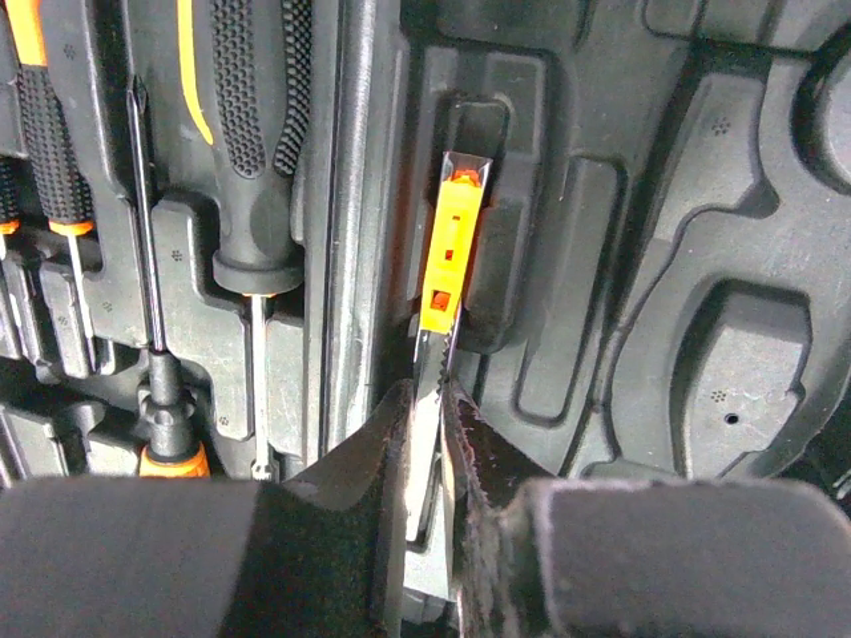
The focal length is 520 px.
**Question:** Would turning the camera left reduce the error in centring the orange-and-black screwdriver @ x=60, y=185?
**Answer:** yes

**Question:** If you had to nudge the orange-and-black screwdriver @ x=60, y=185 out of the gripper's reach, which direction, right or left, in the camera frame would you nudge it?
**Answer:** left

